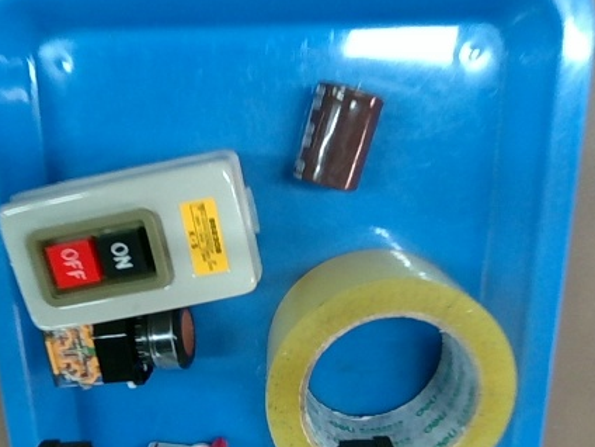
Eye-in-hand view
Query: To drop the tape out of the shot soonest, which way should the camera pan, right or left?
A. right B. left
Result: B.
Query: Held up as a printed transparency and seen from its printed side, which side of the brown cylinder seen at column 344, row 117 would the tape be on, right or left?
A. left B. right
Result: B.
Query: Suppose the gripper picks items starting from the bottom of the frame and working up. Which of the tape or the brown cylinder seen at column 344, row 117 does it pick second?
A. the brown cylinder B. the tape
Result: A.
